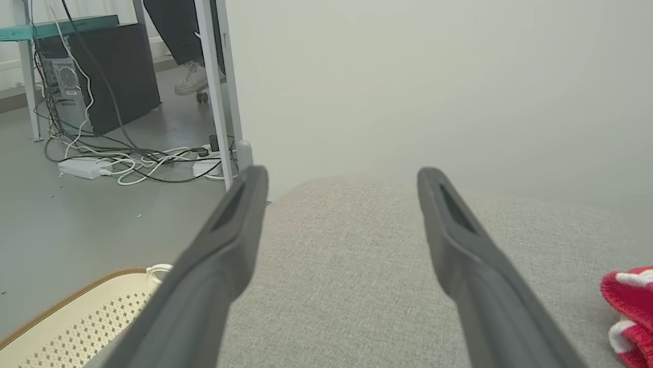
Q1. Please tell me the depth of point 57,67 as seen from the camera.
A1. 168.6 cm

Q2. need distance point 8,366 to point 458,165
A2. 77.8 cm

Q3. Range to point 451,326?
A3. 27.8 cm

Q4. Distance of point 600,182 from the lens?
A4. 63.9 cm

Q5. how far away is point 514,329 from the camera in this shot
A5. 6.1 cm

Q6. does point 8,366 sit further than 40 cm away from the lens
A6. Yes

